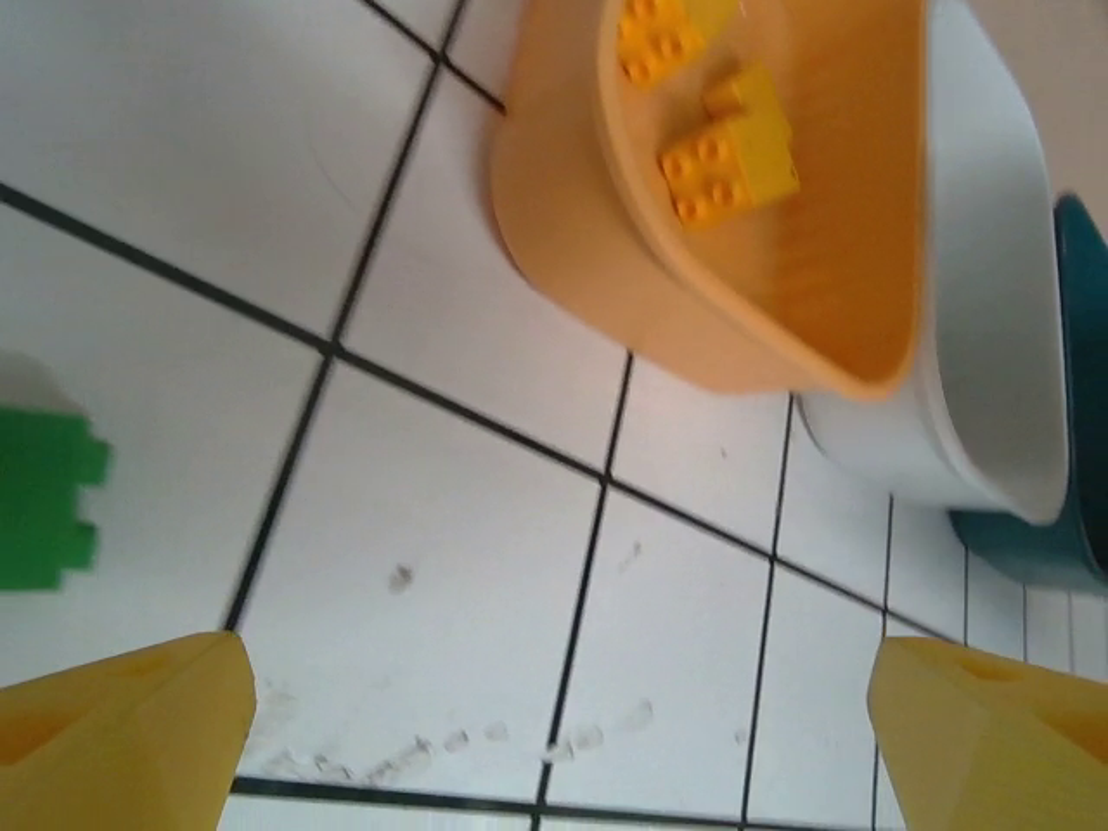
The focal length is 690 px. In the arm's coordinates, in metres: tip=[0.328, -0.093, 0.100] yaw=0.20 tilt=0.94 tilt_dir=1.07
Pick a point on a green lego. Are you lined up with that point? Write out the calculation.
Green lego: pixel (44, 516)
Going straight down, the gripper lands at: (306, 623)
Offset right in the picture ≈ -0.054 m
Offset up in the picture ≈ 0.022 m
Picture right, in the arm's axes = (cos(yaw), sin(yaw)) = (cos(0.20), sin(0.20)) = (0.980, 0.199)
Picture up, in the arm's axes = (-sin(yaw), cos(yaw)) = (-0.199, 0.980)
Move = offset right * picture right + offset up * picture up = -0.054 * (0.980, 0.199) + 0.022 * (-0.199, 0.980) = (-0.057, 0.011) m
Target = tip + move = (0.328, -0.093) + (-0.057, 0.011) = (0.271, -0.082) m
Distance to move = sqrt((-0.057)^2 + 0.011^2) = 0.058 m
Lined up (within 0.02 m)? 0.058 >= 0.02, so no
